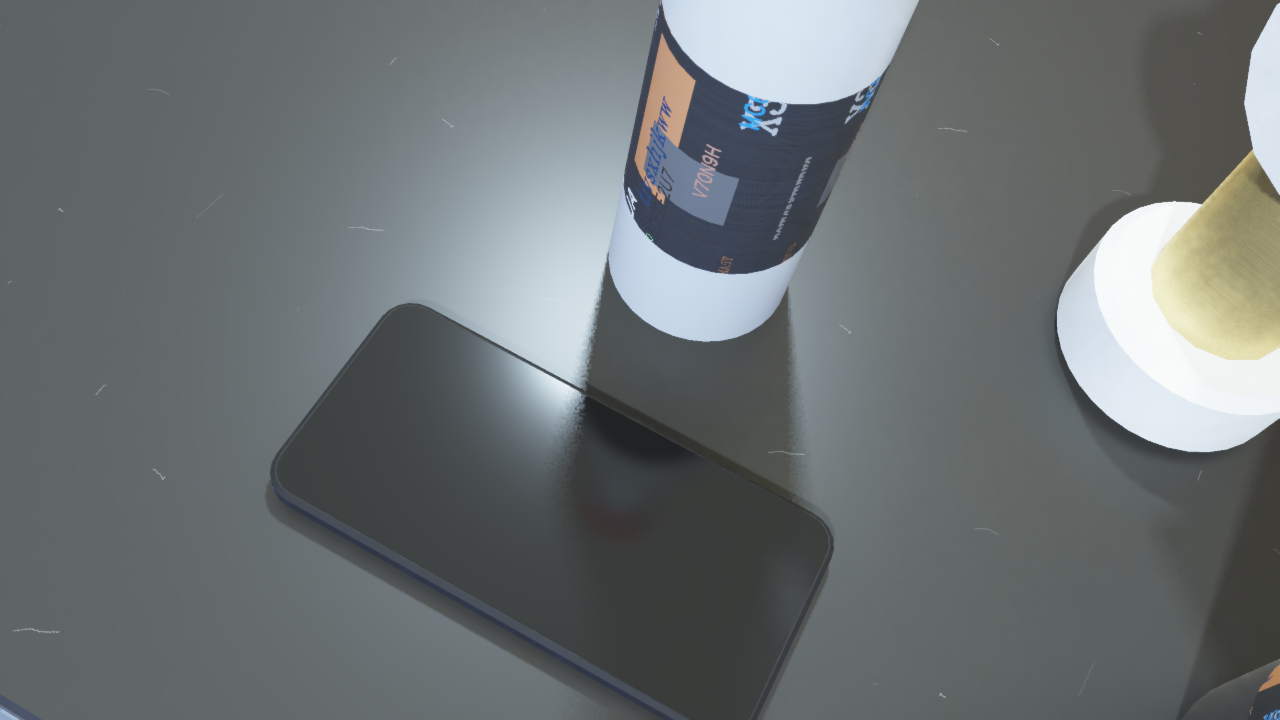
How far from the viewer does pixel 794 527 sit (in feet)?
1.157

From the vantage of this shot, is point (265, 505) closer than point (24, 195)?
Yes

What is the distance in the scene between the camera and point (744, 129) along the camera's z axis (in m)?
0.298

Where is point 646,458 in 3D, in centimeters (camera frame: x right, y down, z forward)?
(0.2, 2.9, 35.7)

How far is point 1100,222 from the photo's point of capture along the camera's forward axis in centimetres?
43.5

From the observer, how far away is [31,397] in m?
0.348

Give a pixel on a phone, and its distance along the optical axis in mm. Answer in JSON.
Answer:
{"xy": [557, 517], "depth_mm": 344}

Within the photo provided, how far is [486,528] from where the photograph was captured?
1.115 ft

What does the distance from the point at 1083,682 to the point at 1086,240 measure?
159 mm

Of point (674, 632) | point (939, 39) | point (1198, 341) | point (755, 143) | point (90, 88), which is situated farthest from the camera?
point (939, 39)

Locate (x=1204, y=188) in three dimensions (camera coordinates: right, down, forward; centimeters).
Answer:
(20.8, -6.3, 44.9)

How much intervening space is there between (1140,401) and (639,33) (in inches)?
8.51

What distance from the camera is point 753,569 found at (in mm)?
345

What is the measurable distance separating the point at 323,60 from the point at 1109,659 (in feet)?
1.046

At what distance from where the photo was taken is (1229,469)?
0.392 metres

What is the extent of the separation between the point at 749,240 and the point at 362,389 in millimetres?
120

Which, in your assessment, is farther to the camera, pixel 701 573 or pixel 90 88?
pixel 90 88

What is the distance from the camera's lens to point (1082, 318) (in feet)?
1.273
